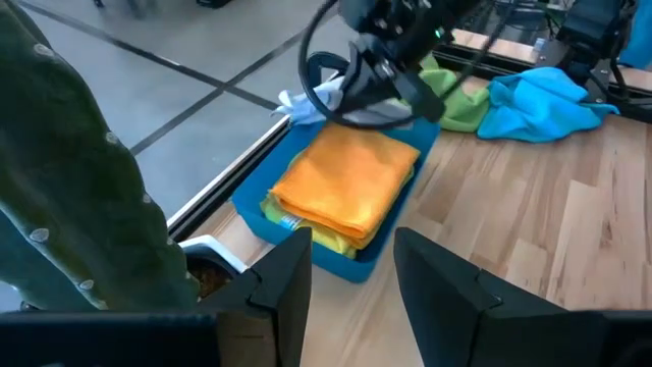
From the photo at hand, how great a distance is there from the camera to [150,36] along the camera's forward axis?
9.053 ft

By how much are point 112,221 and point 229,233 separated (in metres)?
0.302

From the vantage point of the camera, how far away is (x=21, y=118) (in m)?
0.101

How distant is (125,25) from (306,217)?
133.52 inches

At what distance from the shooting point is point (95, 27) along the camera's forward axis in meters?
2.915

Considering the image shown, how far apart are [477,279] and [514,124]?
537mm

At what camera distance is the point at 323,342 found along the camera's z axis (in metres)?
0.342

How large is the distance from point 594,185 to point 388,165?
30.5cm

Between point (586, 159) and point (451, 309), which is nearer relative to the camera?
point (451, 309)

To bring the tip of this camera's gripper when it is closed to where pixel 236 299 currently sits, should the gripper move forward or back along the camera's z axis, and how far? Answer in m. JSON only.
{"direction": "back", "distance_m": 0.049}

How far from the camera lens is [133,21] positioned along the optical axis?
295.7 centimetres

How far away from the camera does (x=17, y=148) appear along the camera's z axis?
0.103 metres

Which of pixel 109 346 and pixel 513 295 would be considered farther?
pixel 513 295

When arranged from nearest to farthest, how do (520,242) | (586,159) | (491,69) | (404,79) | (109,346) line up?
(109,346) < (404,79) < (520,242) < (586,159) < (491,69)

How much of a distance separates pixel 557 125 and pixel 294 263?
0.581 m

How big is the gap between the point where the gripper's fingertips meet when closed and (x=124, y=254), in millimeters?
108

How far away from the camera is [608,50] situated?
52.7 centimetres

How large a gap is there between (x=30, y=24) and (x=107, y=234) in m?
0.079

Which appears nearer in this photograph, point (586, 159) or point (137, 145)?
point (586, 159)

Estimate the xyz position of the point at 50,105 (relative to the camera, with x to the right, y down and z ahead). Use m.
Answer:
(-0.089, -0.026, 0.105)

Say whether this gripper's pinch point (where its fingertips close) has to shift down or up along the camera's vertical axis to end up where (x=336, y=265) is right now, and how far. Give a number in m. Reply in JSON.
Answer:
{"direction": "down", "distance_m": 0.069}

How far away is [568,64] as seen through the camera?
0.567 meters

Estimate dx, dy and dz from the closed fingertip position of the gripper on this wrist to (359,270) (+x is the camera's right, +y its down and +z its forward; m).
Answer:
(0.023, 0.072, 0.247)

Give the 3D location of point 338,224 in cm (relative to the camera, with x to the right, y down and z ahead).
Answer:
(1.2, 4.5, 38.5)

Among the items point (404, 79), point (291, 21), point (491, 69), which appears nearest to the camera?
point (404, 79)

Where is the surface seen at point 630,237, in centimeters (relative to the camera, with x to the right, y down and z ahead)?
(38.1, 6.4, 41.1)

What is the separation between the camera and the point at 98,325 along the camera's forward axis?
3.4 centimetres
